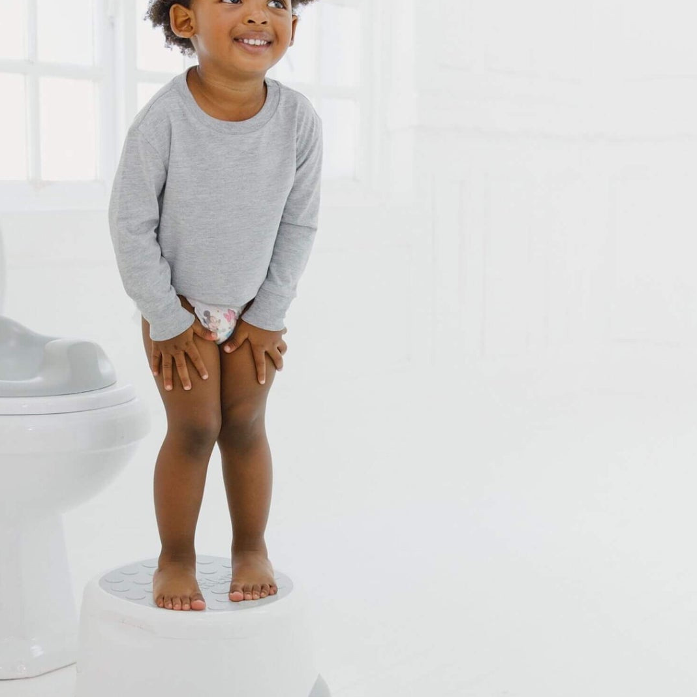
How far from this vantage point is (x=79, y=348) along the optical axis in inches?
58.2

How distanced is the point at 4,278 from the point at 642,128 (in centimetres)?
262

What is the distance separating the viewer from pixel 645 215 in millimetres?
3825

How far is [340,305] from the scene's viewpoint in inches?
128

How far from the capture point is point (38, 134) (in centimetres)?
264

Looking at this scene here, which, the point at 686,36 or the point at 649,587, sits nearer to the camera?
the point at 649,587

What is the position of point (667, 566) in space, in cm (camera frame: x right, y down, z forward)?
(59, 41, 207)

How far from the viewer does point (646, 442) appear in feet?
10.2

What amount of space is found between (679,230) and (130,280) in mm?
2816

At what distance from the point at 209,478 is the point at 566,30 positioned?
2133 millimetres

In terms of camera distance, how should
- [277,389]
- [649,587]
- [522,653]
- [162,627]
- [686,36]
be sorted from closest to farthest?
[162,627] → [522,653] → [649,587] → [277,389] → [686,36]

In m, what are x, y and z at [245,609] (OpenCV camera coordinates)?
(-0.13, 0.32, 1.33)

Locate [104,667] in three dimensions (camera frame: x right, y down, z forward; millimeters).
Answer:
(-306, 399, 1365)

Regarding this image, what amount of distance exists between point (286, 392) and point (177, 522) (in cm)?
174

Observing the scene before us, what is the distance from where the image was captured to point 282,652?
1353 mm

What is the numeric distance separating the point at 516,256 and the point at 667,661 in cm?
222

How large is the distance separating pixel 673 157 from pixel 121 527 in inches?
95.4

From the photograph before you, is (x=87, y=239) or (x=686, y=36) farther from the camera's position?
(x=686, y=36)

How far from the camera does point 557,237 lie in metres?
3.84

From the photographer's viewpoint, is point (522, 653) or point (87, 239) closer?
point (522, 653)

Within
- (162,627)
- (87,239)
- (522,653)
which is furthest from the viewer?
(87,239)

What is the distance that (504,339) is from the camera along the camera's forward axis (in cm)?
373

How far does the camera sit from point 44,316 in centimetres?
254
